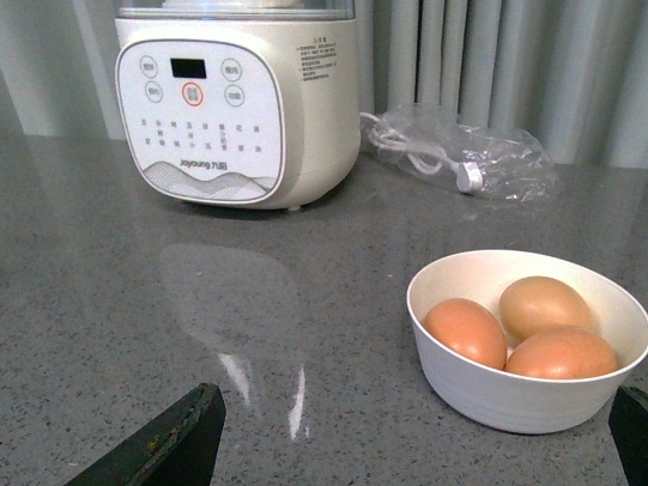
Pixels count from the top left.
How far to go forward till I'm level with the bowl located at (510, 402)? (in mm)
The bowl: 80 mm.
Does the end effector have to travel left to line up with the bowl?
no
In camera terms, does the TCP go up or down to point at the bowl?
Should be down.
